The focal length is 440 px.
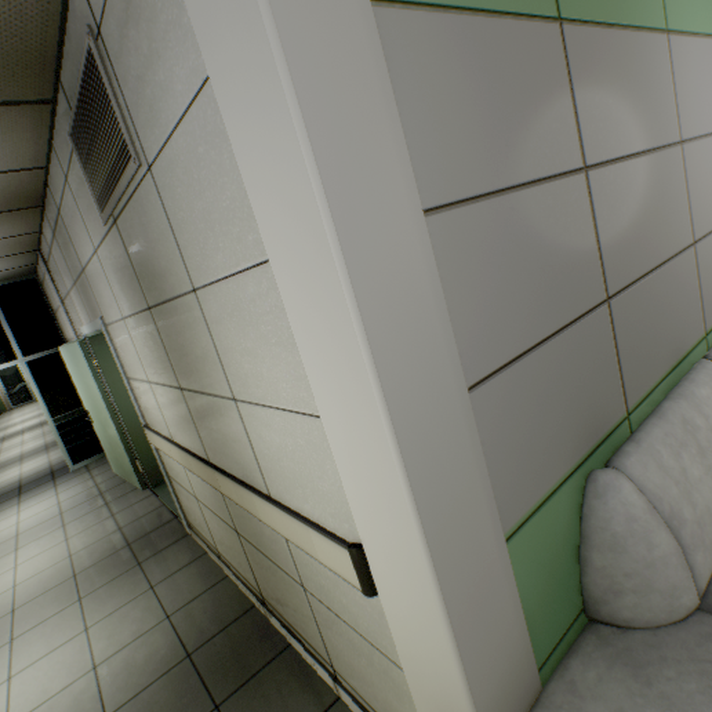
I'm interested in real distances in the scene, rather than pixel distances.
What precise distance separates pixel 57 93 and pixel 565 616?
131 inches

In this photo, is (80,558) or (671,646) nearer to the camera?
(671,646)

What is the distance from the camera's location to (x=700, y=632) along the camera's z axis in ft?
4.75

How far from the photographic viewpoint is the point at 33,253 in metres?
5.56

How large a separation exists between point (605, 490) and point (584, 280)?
0.74 m

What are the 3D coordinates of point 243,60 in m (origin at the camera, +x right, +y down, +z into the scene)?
(-0.25, -0.64, 0.95)

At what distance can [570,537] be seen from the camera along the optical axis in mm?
1602

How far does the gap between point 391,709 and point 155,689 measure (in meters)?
1.62

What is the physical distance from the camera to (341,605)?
5.86ft

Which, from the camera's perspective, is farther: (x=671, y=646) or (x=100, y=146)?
(x=100, y=146)

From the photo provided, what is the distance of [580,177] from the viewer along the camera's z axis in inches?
64.8

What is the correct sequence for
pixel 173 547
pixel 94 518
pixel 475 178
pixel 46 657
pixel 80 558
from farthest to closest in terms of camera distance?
1. pixel 94 518
2. pixel 80 558
3. pixel 173 547
4. pixel 46 657
5. pixel 475 178

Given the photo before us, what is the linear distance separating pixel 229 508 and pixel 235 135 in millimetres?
2212

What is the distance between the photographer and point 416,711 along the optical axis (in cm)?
159

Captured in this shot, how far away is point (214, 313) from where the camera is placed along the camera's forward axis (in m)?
1.70

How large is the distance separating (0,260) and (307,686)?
5.98 metres

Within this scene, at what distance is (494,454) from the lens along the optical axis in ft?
4.38

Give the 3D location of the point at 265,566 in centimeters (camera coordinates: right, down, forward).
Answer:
(-52, 120, 250)

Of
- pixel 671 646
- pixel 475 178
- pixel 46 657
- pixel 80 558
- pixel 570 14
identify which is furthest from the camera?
pixel 80 558

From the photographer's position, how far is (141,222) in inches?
78.1

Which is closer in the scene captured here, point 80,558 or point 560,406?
point 560,406

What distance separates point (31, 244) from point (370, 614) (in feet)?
18.8

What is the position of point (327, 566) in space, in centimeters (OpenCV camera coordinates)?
(-11, 76, 160)
